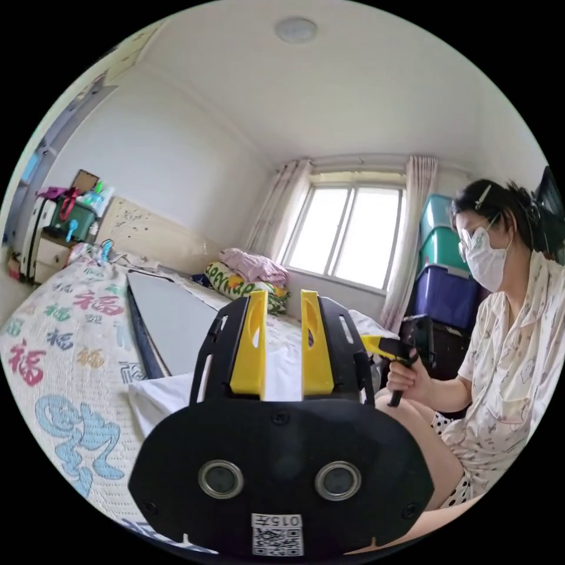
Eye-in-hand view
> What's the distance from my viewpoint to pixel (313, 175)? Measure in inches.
140.2 inches
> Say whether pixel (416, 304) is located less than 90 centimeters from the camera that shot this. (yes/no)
no
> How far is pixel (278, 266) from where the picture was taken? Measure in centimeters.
291.3 centimeters
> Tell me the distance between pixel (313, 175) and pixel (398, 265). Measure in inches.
120.3 inches
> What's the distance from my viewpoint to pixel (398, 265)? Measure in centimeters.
204.8 centimeters
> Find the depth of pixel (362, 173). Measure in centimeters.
286.9 centimeters
